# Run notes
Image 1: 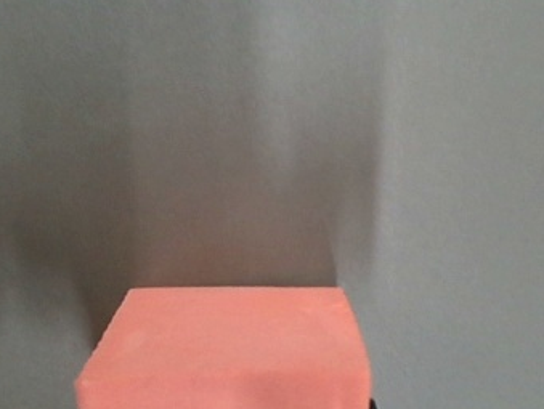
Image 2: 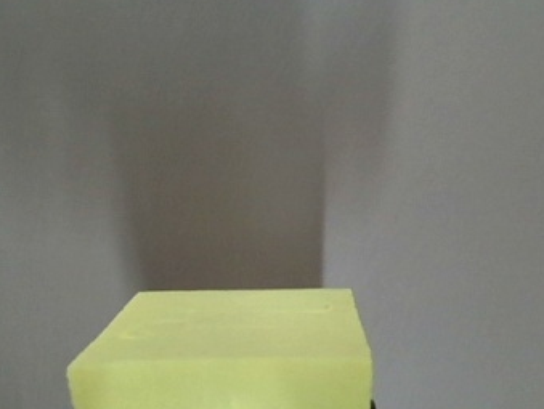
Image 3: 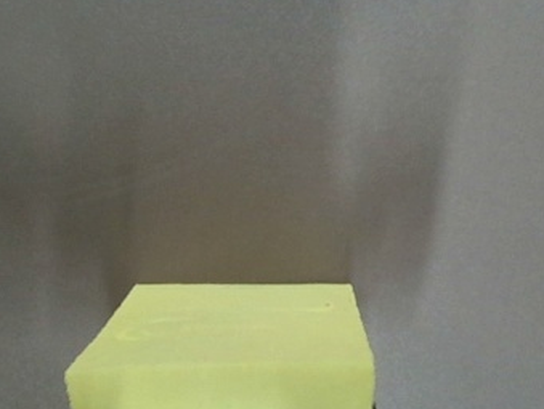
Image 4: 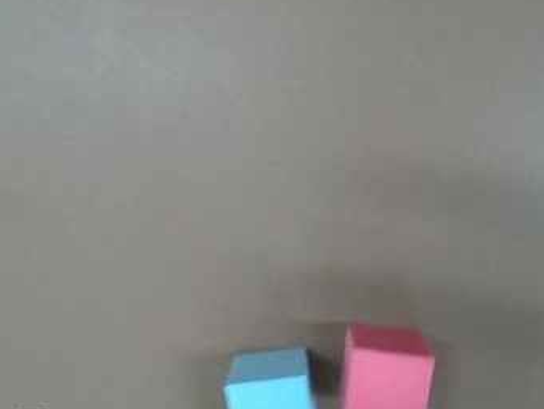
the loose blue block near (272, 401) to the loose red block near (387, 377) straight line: 0.087 m
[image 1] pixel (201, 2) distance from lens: 0.164 m
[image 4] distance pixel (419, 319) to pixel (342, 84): 0.200 m
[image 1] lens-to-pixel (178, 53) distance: 0.166 m
